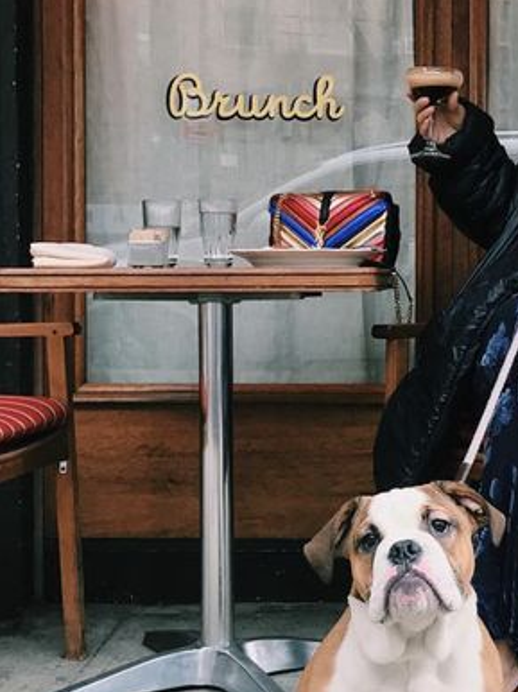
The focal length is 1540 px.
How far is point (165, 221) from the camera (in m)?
3.195
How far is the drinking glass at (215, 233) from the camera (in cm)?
329.5
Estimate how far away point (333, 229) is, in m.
3.172
